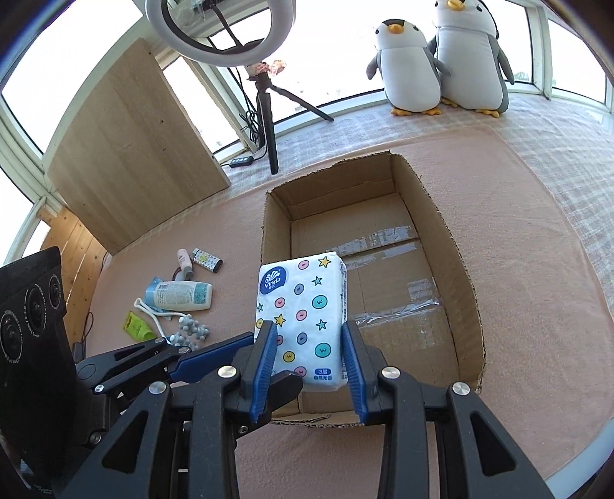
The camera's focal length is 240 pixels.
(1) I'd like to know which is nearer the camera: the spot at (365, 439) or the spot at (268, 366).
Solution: spot at (268, 366)
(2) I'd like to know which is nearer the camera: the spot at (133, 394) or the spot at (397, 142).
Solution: spot at (133, 394)
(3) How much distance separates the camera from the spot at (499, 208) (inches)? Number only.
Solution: 8.6
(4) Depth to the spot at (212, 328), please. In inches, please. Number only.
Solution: 11.6
